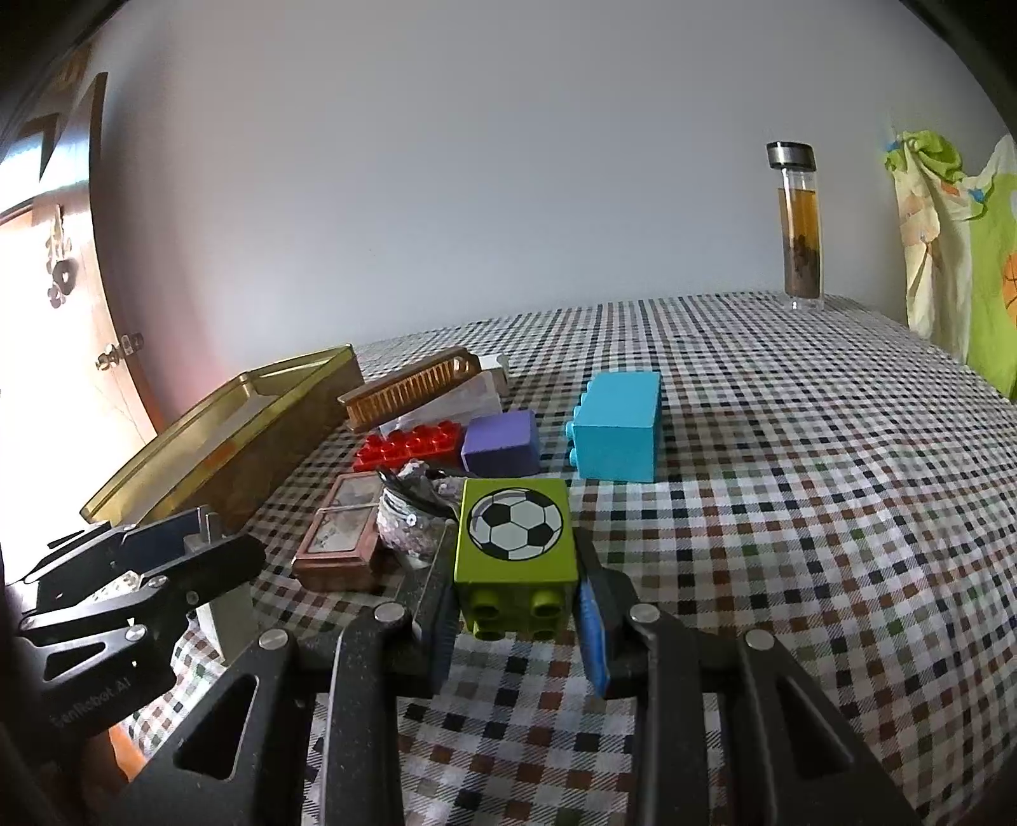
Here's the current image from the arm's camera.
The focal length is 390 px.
[request] Does moving the lime-green toy brick near x=517, y=572 to where the turquoise plastic brick near x=612, y=428 is mean moving it farther from the camera or closer to the camera?
[reply] farther
[request] As seen in the frame, should the turquoise plastic brick near x=612, y=428 be carried up or down to reach the lime-green toy brick near x=517, y=572?
[reply] down
[request] Does the lime-green toy brick near x=517, y=572 span less than 0.02 m in width? Write 1 for yes and 0 for no.
[reply] 0
[request] Would the turquoise plastic brick near x=612, y=428 be too wide to fit between fingers spread 0.03 m apart? Write 1 for yes and 0 for no.
[reply] 1
